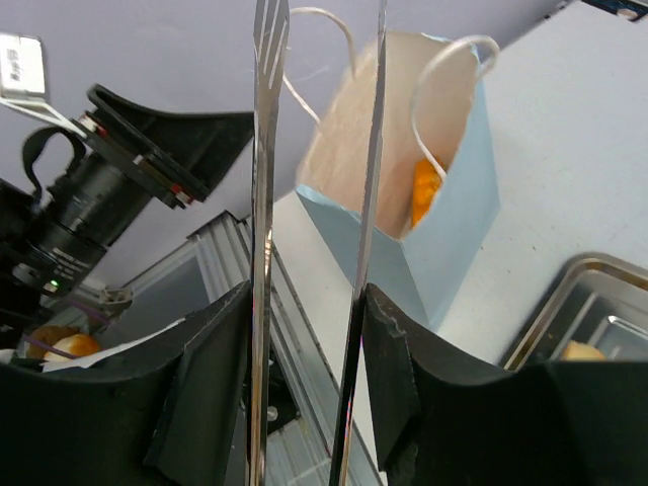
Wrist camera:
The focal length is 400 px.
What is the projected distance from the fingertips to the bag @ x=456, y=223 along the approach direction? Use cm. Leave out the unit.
17.5
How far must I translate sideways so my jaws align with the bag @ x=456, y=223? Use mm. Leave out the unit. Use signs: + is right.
130
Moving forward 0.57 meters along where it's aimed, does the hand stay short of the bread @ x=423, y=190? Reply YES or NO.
NO.
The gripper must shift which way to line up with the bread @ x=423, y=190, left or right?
right
